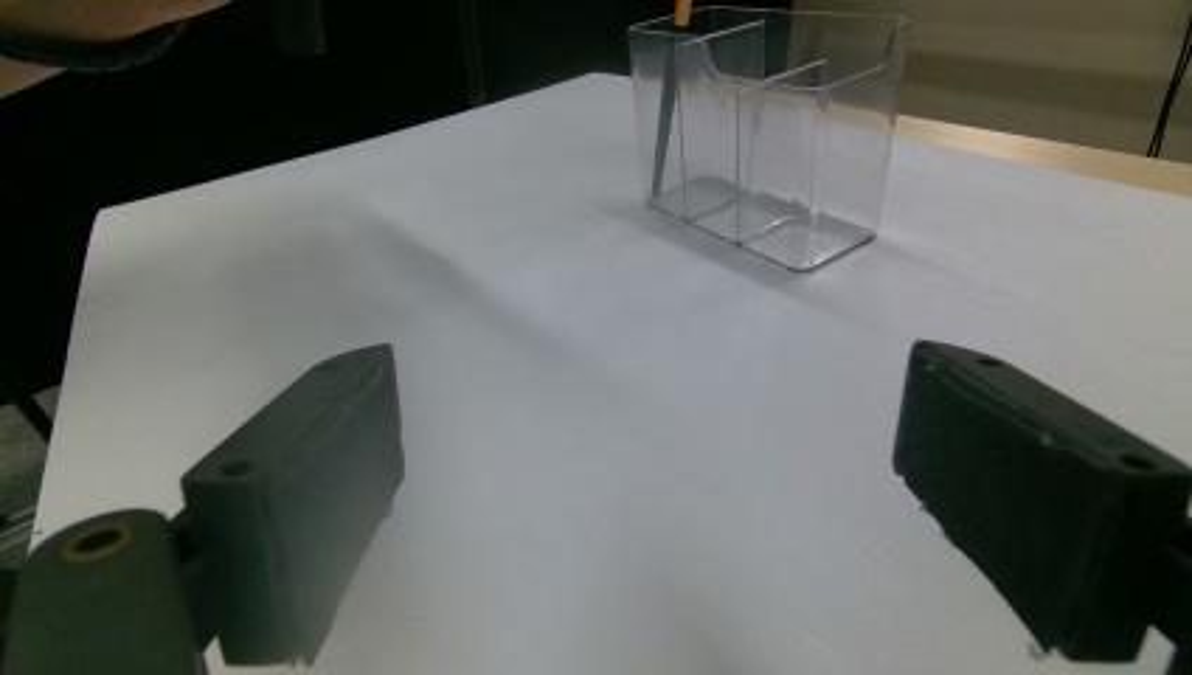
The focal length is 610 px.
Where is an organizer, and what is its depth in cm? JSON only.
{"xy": [763, 82], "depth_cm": 25.2}
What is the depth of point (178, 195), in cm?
52.1
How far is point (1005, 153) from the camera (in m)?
0.413
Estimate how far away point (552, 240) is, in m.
0.352
